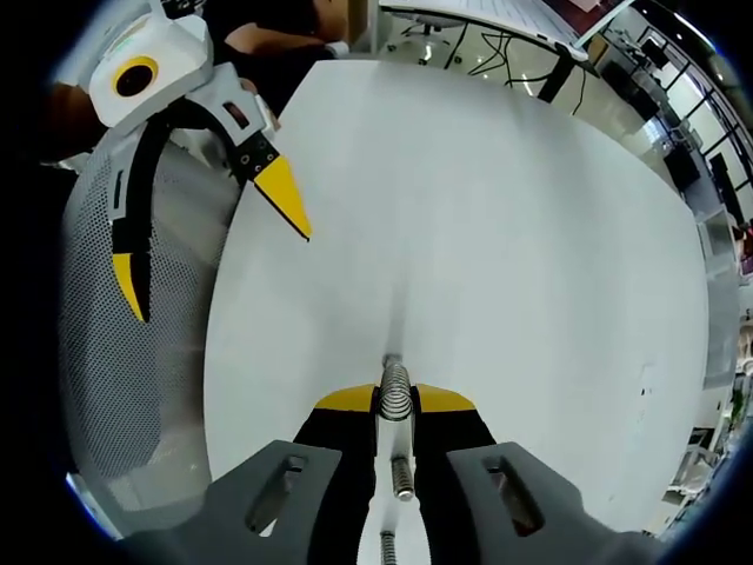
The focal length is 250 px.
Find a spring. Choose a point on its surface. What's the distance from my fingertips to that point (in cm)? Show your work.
Where the fingertips would meet: pixel (393, 390), depth ≈ 12.5 cm
Spring: pixel (395, 405), depth ≈ 9.9 cm
Forward = object depth - fingertip depth = 9.9 - 12.5 = -2.6 cm
Right of the fingertips ≈ 0.0 cm
Down from the fingertips ≈ -0.5 cm
Distance = √(forward² + right² + down²) = √((-2.6)² + 0.0² + (-0.5)²) = 2.6 cm
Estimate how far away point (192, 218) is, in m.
0.189
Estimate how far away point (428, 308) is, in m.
0.212
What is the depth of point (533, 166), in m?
0.257
